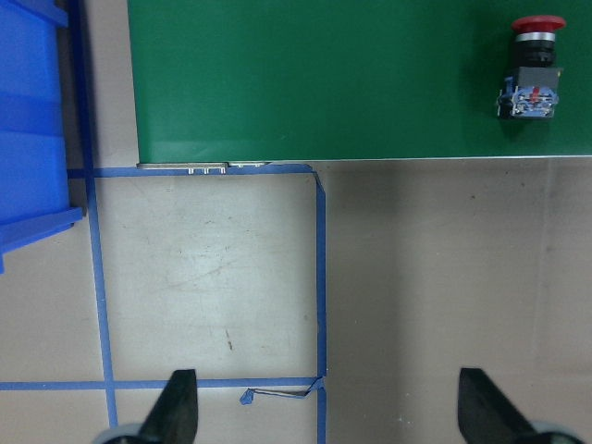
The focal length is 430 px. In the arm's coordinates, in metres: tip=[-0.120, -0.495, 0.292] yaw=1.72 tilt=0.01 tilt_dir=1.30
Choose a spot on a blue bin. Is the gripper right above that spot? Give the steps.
Blue bin: at (35, 212)
Where the gripper would land: (308, 243)
Gap right in the image ≈ -0.247 m
Gap up in the image ≈ 0.045 m
Image right, in the arm's axes = (cos(yaw), sin(yaw)) = (cos(1.72), sin(1.72)) = (-0.149, 0.989)
Image up, in the arm's axes = (-sin(yaw), cos(yaw)) = (-0.989, -0.149)
Move = gap right * image right + gap up * image up = -0.247 * (-0.149, 0.989) + 0.045 * (-0.989, -0.149) = (-0.008, -0.251) m
Target = tip + move = (-0.120, -0.495) + (-0.008, -0.251) = (-0.128, -0.746) m
Length of the move = sqrt((-0.008)^2 + (-0.251)^2) = 0.251 m
Lined up (within 0.02 m)? 0.251 >= 0.02, so no
